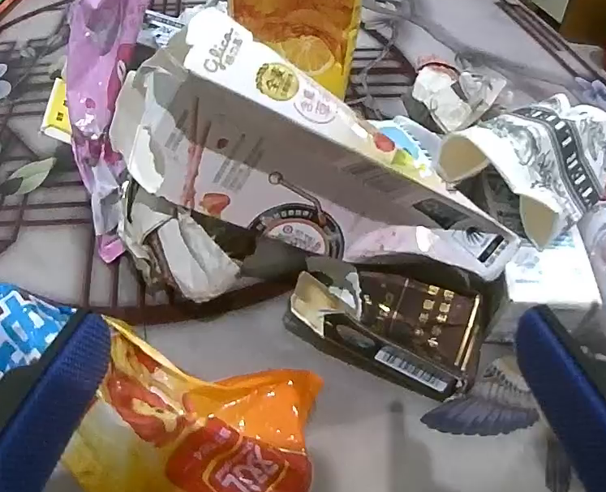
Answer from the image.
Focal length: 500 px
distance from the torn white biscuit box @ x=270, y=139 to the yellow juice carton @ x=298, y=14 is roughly 0.071 m
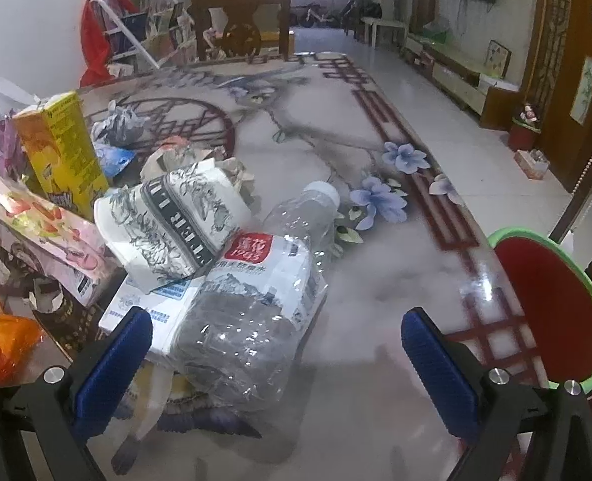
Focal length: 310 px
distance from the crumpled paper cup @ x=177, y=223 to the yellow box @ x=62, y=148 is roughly 0.124 m
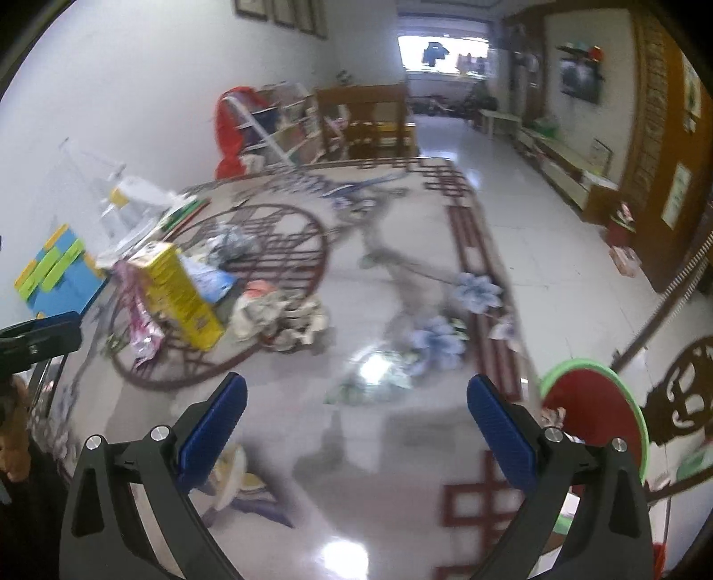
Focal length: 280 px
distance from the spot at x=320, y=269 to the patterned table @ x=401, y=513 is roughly 0.300 m
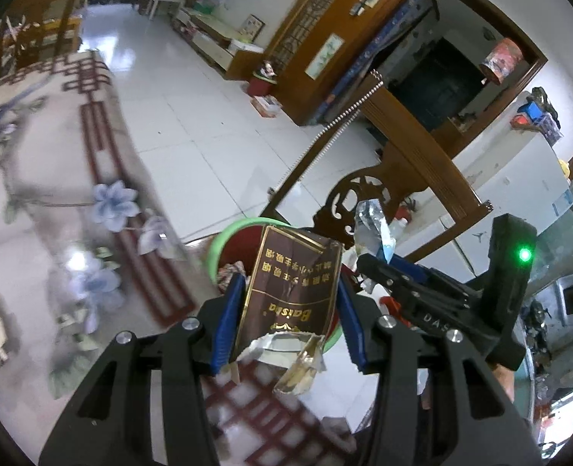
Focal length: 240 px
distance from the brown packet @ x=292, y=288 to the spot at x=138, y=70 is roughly 2.369 m
